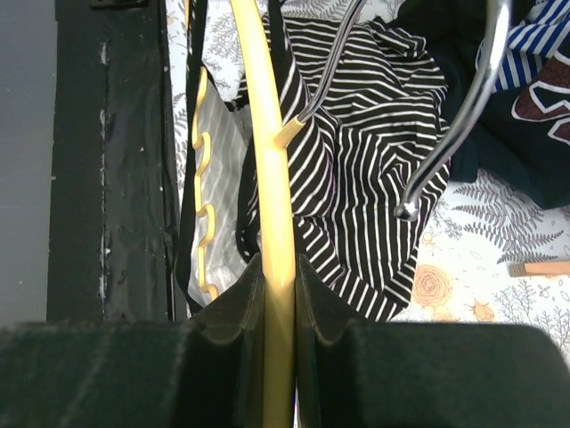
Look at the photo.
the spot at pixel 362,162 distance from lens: 31 cm
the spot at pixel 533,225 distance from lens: 35 cm
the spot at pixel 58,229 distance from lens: 35 cm
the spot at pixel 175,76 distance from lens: 39 cm
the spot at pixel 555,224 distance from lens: 35 cm
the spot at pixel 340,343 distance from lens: 4 cm
